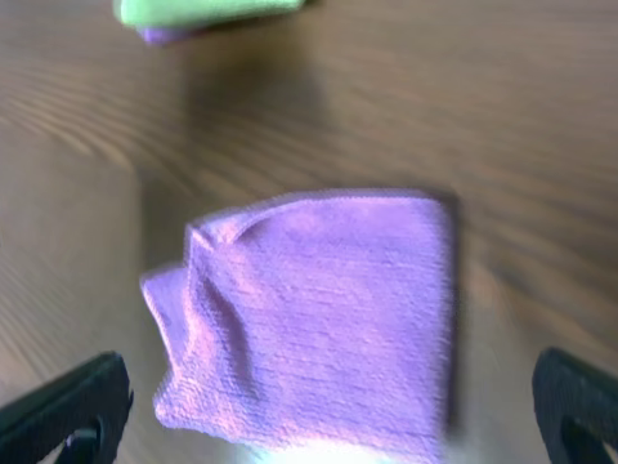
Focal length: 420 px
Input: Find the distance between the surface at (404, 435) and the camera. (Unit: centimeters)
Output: Approximately 18.9 cm.
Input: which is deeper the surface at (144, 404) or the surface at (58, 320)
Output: The surface at (58, 320), it's more distant.
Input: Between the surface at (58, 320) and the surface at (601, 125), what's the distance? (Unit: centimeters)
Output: 39.5 cm or so.
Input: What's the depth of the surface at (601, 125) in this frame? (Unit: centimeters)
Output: Depth: 20.4 cm.
